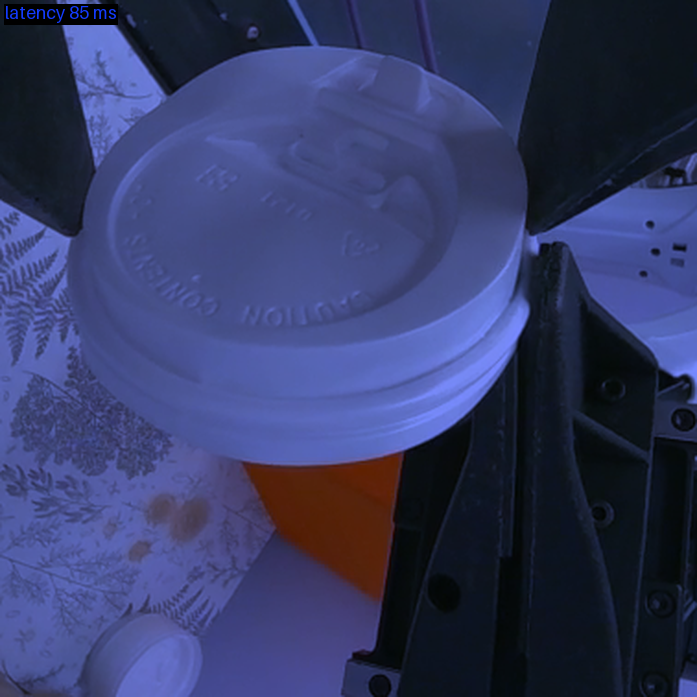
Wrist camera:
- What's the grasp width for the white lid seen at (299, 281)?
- 0.074 metres
